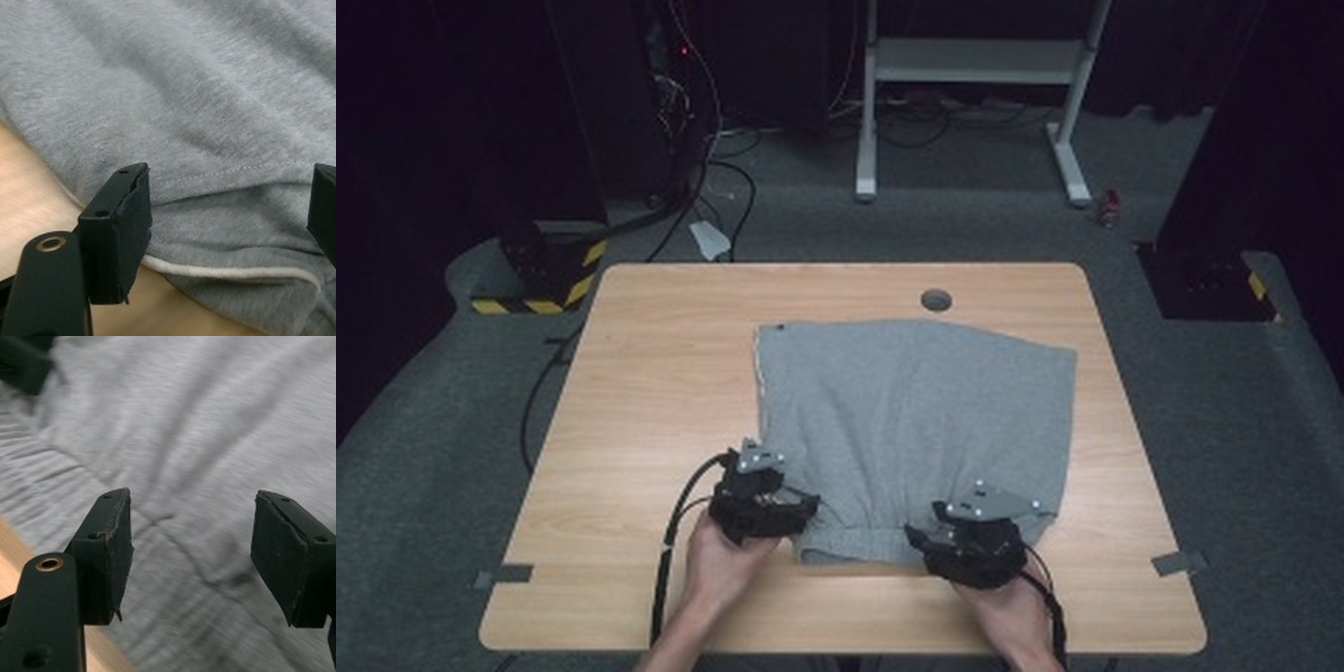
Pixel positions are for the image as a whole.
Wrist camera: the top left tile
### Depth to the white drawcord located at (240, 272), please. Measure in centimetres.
9.2 centimetres from the camera.

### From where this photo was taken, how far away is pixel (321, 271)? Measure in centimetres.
I'd say 9.4 centimetres.

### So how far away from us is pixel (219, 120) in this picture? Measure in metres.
It's roughly 0.126 metres from the lens.

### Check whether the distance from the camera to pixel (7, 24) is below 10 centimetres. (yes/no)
no

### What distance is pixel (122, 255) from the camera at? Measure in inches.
Depth: 2.8 inches.

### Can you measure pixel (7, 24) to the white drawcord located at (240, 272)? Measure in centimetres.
Estimated: 15.6 centimetres.

